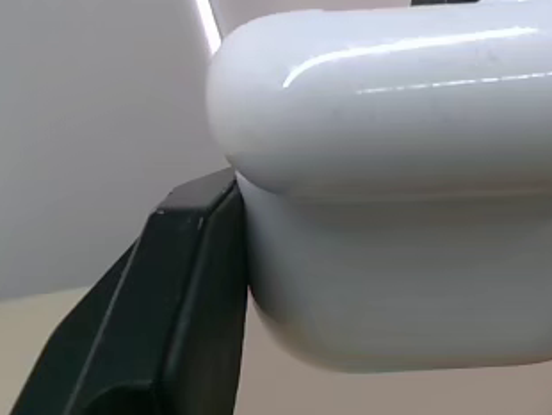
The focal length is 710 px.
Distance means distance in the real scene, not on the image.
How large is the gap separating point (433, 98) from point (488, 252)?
0.03 metres

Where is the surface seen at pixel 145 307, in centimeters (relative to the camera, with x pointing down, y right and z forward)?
(1.0, -1.2, 7.1)

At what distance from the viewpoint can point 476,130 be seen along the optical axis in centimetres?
7.1

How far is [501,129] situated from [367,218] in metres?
0.02

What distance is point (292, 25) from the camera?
0.08 meters

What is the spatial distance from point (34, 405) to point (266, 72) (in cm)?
3.8

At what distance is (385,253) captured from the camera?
0.09 meters

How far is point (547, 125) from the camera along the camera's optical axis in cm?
7.0

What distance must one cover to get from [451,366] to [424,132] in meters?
0.04

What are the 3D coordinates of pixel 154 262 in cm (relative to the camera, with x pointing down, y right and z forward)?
(0.6, -1.3, 7.7)

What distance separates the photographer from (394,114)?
0.07 metres

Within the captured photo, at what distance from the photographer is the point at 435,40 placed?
0.237 feet

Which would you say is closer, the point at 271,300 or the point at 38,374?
the point at 38,374

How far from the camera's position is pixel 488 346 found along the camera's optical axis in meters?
0.09

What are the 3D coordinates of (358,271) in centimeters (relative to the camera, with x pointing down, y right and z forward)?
(0.8, 1.1, 9.0)

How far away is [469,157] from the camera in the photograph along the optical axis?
7.3 centimetres

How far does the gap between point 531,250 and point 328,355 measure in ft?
0.10

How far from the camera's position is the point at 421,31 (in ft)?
0.24
